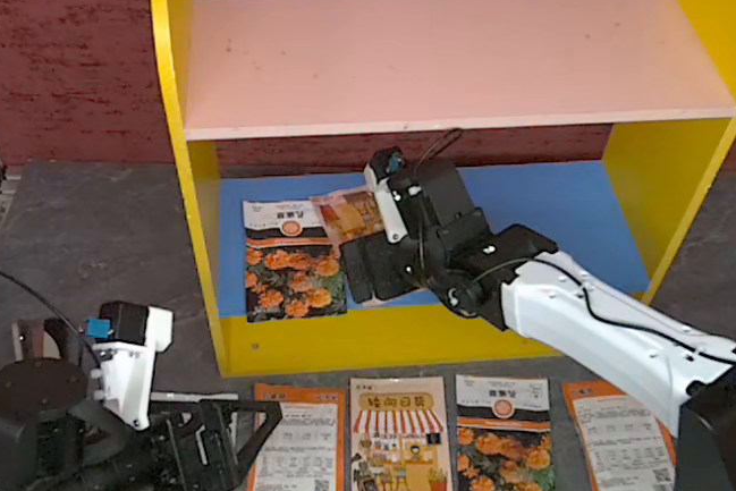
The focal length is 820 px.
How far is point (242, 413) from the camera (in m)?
0.605
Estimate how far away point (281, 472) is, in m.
0.933
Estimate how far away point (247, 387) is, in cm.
100.2
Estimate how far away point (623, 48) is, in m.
0.780
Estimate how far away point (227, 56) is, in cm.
76.4
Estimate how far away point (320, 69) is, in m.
0.750
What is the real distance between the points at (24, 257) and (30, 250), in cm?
1.4
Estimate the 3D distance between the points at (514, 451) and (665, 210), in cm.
32.5
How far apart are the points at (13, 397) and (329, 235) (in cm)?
50.9
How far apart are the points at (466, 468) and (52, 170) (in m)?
0.756
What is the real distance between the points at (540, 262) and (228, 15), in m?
0.385
